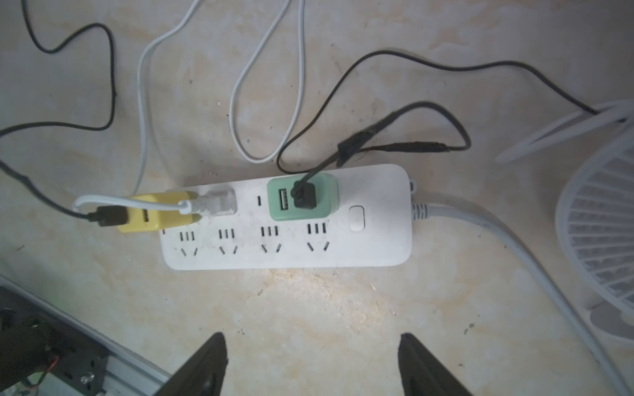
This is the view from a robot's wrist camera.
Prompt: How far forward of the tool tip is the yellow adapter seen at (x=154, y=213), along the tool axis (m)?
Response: 0.079 m

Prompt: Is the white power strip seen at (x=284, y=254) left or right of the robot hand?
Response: left

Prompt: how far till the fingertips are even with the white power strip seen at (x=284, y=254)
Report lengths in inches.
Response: 3.5 in

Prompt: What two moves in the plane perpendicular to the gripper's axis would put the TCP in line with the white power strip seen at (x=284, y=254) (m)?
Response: left: 0.026 m, then down: 0.032 m

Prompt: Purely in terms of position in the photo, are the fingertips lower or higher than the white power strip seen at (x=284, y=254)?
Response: lower

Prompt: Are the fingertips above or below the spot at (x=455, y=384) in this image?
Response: above

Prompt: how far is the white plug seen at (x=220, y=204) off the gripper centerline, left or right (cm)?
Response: left: 7.7 cm

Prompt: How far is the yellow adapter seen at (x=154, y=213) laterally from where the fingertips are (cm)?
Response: left: 11.8 cm

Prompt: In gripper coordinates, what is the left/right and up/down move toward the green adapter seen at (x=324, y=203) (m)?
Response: right: 0.006 m, then up: 0.029 m

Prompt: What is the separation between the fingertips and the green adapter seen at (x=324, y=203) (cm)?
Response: 6.4 cm

